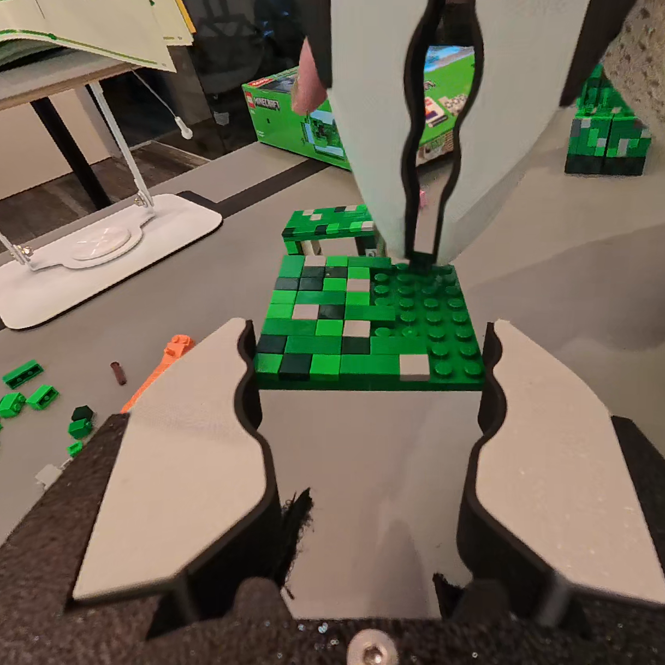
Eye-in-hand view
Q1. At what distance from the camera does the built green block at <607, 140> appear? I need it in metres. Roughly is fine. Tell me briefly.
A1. About 0.38 m from the camera.

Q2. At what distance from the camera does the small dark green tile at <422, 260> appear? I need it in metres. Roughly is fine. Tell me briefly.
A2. About 0.15 m from the camera.

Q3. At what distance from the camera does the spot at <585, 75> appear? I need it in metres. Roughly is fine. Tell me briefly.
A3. About 0.11 m from the camera.

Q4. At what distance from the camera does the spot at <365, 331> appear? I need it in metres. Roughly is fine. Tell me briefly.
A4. About 0.13 m from the camera.

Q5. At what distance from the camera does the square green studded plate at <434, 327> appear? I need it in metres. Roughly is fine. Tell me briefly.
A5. About 0.13 m from the camera.

